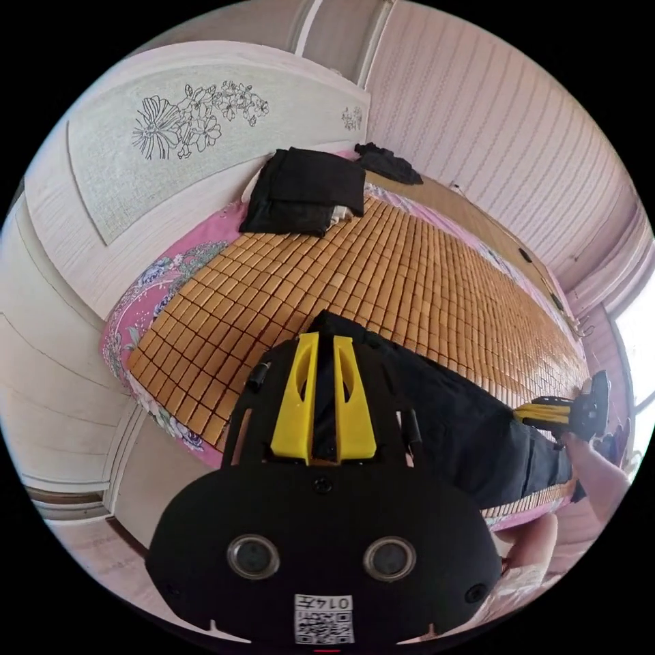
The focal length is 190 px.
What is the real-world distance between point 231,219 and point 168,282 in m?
0.236

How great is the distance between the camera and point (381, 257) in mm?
427

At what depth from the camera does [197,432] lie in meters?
0.199

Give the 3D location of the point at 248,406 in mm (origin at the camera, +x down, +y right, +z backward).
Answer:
(31, -34, -74)

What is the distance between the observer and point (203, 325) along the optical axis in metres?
0.269

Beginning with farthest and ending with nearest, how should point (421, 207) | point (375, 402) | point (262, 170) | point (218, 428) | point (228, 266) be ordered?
point (421, 207), point (262, 170), point (228, 266), point (218, 428), point (375, 402)

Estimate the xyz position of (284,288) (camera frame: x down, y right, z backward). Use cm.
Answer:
(-7.8, -7.7, -32.3)

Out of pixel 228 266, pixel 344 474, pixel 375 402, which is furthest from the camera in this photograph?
pixel 228 266

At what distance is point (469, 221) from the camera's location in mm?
803

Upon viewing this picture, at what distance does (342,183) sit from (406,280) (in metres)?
0.297

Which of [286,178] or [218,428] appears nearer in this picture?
[218,428]

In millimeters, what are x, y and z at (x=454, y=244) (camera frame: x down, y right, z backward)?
(-324, 457, -564)

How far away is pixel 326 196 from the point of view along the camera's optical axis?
0.386 metres

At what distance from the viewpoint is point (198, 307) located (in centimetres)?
27.8

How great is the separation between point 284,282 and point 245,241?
0.538 feet

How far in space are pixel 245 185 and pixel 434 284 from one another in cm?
60.7

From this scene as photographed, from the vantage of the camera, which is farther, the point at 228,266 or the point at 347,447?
the point at 228,266

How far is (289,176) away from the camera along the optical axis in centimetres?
38.1

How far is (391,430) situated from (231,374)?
9.43 inches

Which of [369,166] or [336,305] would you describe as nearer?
[336,305]

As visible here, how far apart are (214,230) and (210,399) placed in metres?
0.400

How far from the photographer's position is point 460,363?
32.2 cm

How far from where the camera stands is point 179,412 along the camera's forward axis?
203mm
